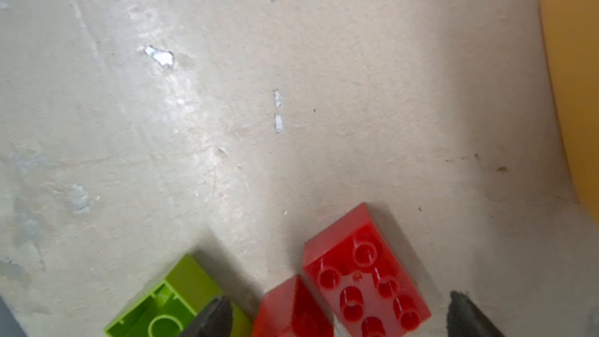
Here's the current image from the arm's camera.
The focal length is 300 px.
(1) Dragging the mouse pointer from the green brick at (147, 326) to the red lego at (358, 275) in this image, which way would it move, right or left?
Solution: Right.
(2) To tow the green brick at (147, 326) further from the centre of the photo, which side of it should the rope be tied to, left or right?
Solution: Left.
